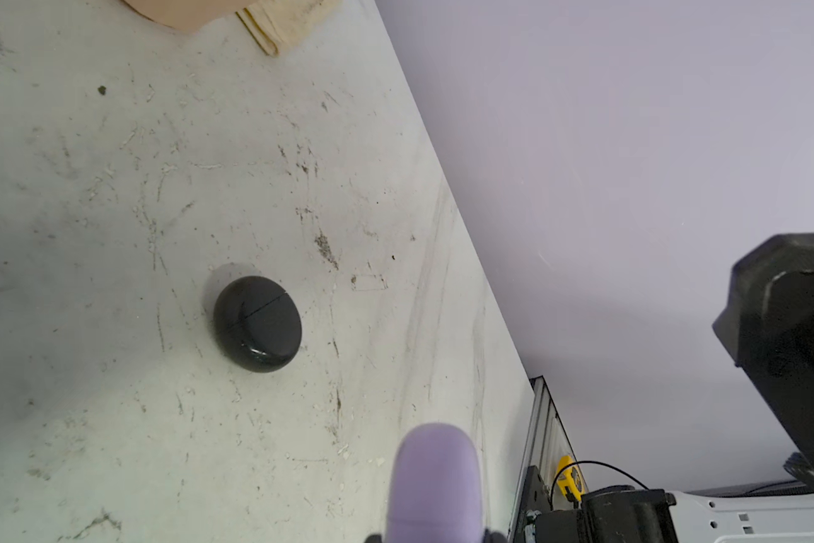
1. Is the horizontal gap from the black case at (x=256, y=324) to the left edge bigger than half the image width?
no
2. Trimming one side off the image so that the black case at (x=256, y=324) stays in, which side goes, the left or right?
right
